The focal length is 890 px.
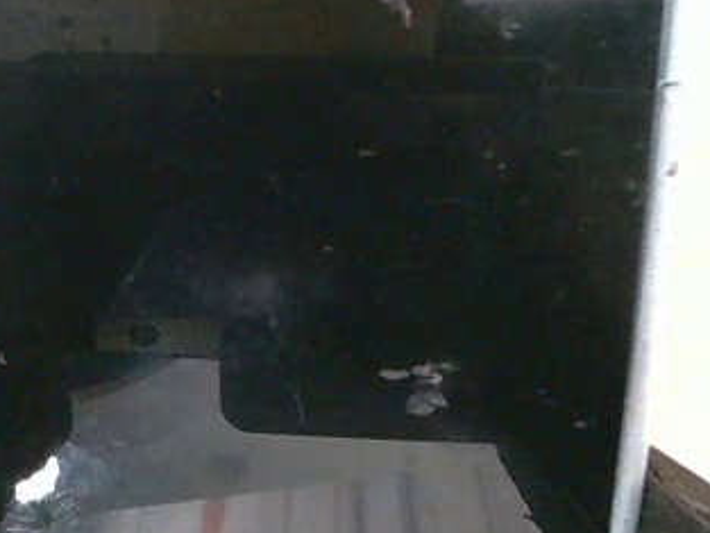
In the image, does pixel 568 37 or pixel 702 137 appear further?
pixel 702 137

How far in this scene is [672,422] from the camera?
0.109 meters

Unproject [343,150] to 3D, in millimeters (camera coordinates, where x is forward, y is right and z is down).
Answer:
(71, -1, -9)

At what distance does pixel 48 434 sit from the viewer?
7.8 centimetres

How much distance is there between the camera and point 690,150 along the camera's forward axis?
9.4 cm

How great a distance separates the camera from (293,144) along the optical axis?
0.070 metres

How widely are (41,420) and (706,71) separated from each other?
0.072 m

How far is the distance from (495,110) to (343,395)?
28 mm

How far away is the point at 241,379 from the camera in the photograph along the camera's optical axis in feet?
0.253

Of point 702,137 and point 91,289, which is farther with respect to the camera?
point 702,137

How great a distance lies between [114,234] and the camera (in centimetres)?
7.2

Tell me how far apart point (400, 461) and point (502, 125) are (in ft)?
0.102

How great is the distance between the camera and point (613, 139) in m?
0.073

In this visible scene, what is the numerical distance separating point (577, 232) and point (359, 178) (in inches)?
0.73

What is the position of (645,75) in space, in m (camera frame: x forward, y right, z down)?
(0.071, 0.022, -0.015)

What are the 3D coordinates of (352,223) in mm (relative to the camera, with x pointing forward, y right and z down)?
(73, 0, -4)

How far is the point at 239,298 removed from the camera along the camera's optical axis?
0.244 ft

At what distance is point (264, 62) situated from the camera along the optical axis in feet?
0.221

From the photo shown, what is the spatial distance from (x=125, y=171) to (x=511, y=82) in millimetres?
31
